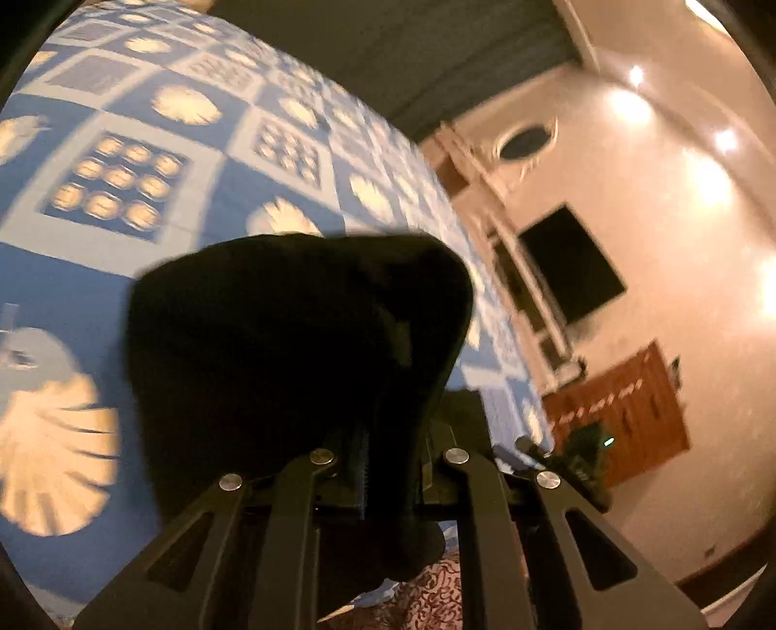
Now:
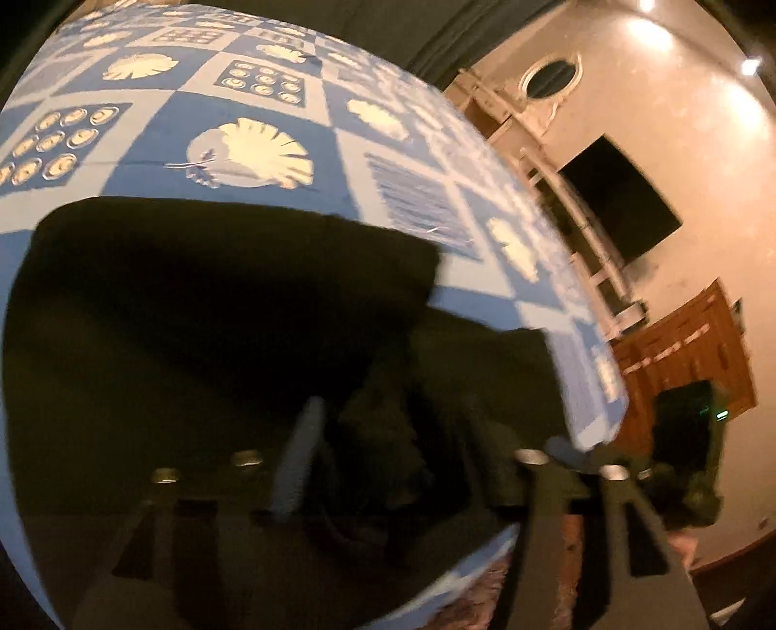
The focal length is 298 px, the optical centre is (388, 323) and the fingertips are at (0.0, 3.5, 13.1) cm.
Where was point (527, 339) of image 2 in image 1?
[468, 398]
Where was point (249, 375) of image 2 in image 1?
[314, 401]
